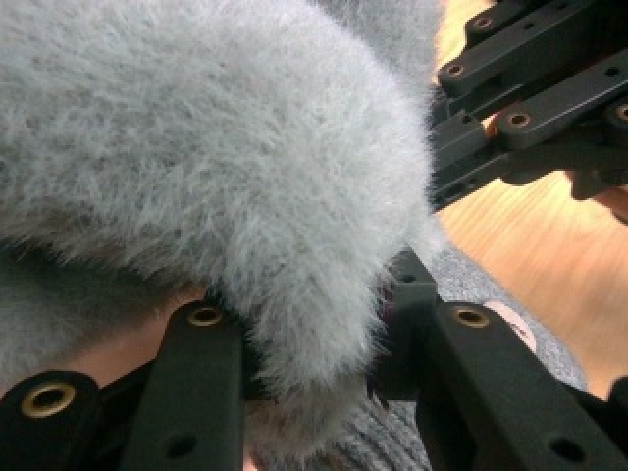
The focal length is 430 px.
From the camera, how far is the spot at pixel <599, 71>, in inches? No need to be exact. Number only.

5

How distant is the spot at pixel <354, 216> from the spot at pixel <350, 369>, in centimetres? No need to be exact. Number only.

3

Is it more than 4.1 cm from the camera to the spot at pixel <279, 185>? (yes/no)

Yes

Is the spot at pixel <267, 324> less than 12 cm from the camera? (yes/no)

Yes

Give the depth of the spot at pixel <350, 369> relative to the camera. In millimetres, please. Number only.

78

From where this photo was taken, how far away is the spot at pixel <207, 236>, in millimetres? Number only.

70

